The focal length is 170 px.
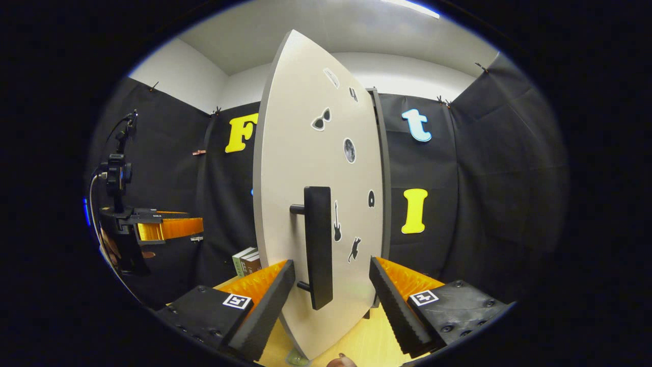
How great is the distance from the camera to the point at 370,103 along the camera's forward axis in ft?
1.306

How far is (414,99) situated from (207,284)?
2.274 metres

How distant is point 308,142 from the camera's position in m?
0.190

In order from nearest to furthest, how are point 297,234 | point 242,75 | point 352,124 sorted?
point 297,234 < point 352,124 < point 242,75

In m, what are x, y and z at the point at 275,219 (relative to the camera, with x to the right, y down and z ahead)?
(-0.049, 0.035, 0.146)

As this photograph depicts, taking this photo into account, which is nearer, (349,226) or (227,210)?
(349,226)

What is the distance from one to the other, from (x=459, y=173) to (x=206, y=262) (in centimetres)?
197.7

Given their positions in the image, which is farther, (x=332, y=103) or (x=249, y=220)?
(x=249, y=220)

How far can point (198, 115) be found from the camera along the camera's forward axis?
89.5 cm

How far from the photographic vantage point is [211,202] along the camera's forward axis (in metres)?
0.946

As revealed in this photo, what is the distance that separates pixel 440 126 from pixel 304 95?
42.82 inches

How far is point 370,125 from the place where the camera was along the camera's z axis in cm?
37.4

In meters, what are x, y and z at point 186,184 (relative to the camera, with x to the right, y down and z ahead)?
(-1.007, -0.028, 0.847)

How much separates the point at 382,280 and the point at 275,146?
165 millimetres

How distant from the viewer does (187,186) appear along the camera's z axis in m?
0.862

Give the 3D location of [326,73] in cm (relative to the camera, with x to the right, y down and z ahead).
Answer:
(-0.1, -24.5, 23.7)

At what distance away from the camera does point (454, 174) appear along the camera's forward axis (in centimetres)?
82.1

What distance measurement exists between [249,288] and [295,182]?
0.124 m

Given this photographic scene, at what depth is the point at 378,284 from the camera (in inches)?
4.28

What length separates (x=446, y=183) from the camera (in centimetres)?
82.8

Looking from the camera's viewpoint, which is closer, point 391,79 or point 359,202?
point 359,202

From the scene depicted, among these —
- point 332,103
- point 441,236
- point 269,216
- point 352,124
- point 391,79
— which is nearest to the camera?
point 269,216

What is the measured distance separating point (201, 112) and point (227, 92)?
0.477 metres
